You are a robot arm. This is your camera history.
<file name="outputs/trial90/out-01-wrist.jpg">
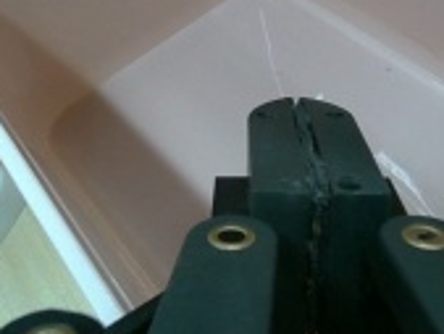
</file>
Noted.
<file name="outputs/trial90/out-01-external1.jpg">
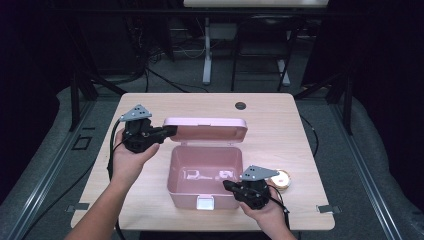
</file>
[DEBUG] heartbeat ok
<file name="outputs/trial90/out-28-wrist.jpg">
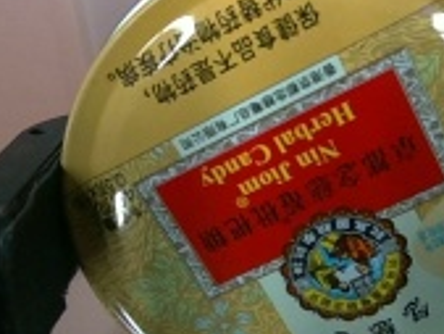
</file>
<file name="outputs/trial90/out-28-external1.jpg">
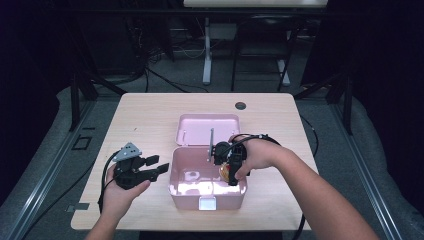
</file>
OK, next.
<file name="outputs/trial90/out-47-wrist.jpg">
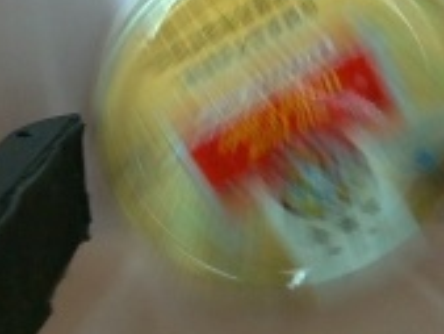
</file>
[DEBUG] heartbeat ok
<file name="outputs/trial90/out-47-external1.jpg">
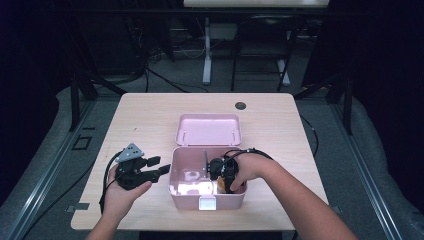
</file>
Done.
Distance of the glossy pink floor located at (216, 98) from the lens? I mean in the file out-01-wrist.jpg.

Roughly 25.7 cm from the viewpoint.

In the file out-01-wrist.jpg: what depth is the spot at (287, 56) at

I'd estimate 26.4 cm.

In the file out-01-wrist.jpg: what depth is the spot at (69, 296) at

I'd estimate 21.9 cm.

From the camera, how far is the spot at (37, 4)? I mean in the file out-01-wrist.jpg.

I'd say 22.6 cm.

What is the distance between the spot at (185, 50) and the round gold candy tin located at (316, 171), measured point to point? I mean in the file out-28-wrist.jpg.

That's roughly 2.1 cm.

